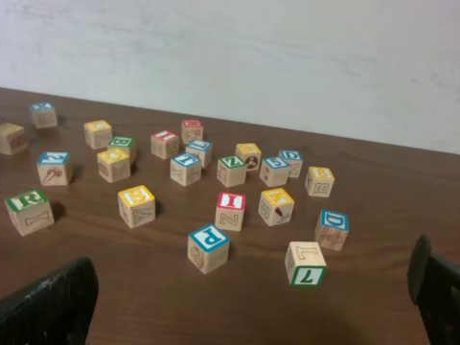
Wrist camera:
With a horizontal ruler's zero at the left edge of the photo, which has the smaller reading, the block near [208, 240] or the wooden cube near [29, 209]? the wooden cube
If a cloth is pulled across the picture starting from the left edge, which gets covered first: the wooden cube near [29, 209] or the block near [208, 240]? the wooden cube
